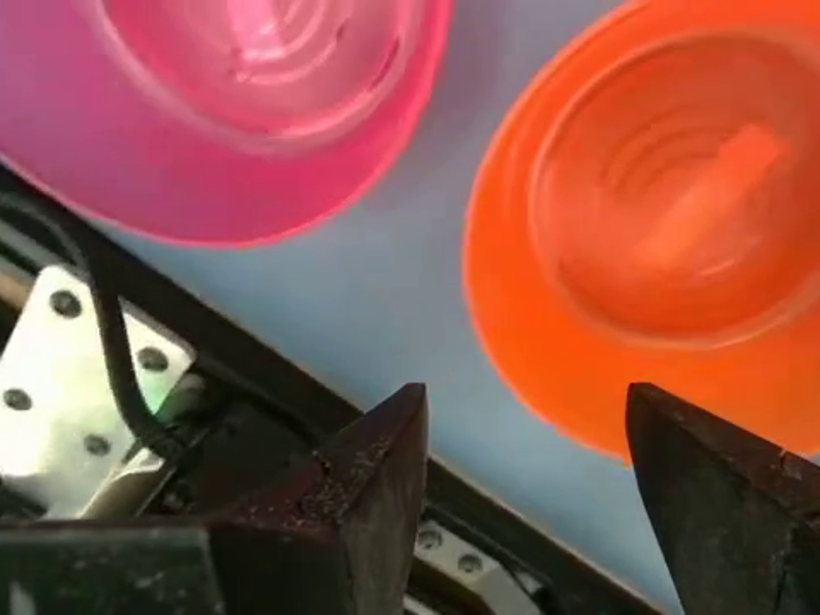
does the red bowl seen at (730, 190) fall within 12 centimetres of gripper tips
Yes.
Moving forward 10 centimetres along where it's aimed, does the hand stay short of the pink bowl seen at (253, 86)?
No.
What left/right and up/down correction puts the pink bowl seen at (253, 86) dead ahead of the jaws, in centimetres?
7.1 left and 6.2 up
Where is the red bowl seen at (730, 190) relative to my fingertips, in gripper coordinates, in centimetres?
5.9 right, 3.5 up and 5.7 forward
